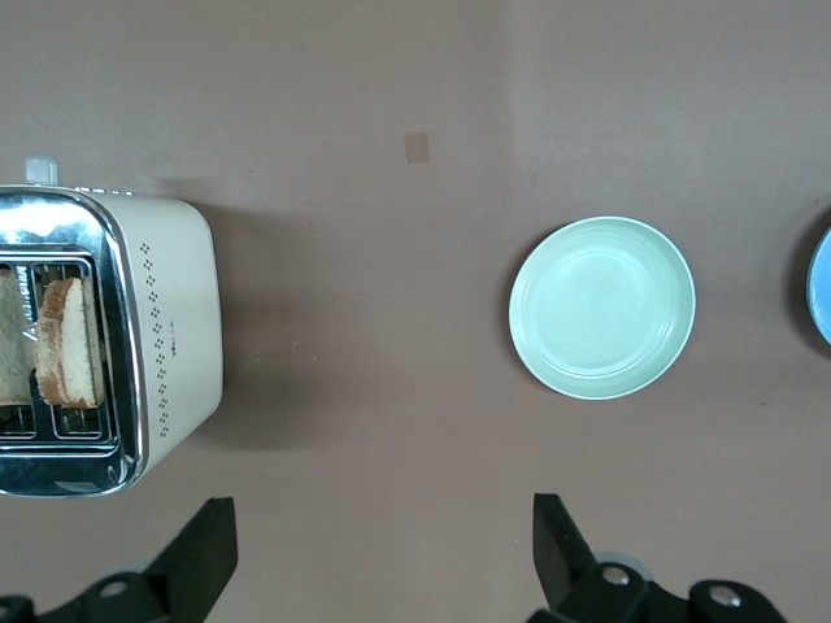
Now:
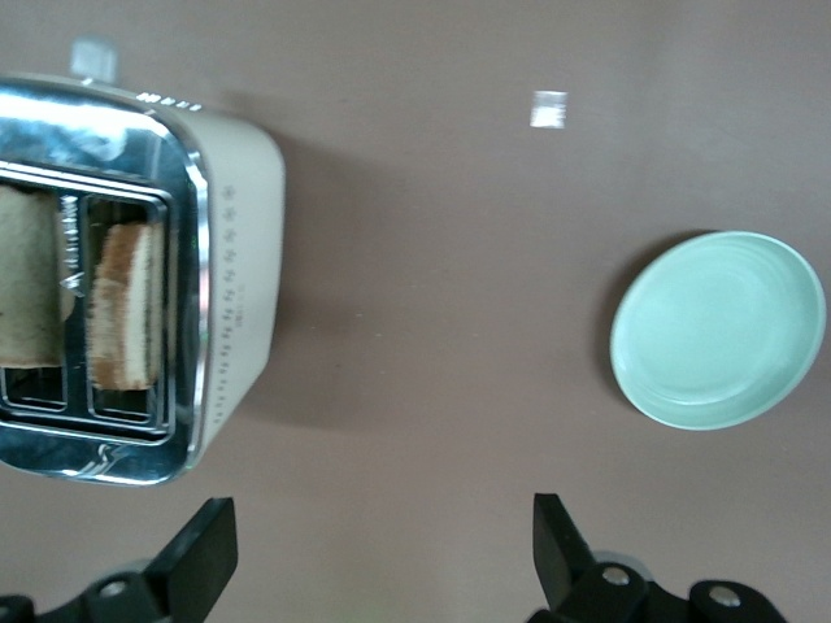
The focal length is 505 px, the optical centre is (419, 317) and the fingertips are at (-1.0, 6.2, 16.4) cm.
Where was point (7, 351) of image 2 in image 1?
out of view
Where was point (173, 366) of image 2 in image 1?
[113, 388]
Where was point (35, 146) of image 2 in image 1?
out of view
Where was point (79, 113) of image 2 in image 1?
[21, 206]
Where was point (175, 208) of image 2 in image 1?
[97, 262]
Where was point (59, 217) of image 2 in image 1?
[16, 284]
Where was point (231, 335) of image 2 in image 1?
[166, 361]
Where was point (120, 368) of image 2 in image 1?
[62, 384]
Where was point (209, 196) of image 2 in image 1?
[123, 250]
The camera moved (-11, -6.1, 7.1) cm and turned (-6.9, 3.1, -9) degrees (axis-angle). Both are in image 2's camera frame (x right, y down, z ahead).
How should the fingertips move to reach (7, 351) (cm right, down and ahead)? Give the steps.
In image 1: out of view, so can't triangulate
Depth by eye ≈ 28.6 cm
Right of the camera ≈ -23.7 cm
Down from the camera ≈ 2.0 cm
Offset = (right, down, depth) - fingertips = (-23.7, 2.0, 28.6) - (-1.0, 6.2, 16.4) = (-22.7, -4.2, 12.2) cm
Between the fingers? no
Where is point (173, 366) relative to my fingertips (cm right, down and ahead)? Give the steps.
In image 1: (113, 388)
Lens distortion: small
Corrected for the turn = (113, 388) rotated by (6.9, -3.1, 9) degrees = (73, 276)
Parallax in x = 73 - 173 = -100 px
Pixels from centre = 73 - 419 = -346 px
Depth = (focal length × move right - pixels from centre × move ahead) / parallax = (505 × (-11) - (-346) × 7.1) / (-100) = (-5555 - (-2456.6)) / (-100) = -3098.4 / (-100) = 31.0 cm
Right of the camera = (x - centre x) × depth / focal length = (173 - 419) × 31.0 / 505 = -15.1 cm
Down from the camera = (y - centre y) × depth / focal length = (366 - 317) × 31.0 / 505 = 3.0 cm
Offset = (right, down, depth) - fingertips = (-15.1, 3.0, 31.0) - (-1.0, 6.2, 16.4) = (-14.1, -3.2, 14.6) cm
Between the fingers? no
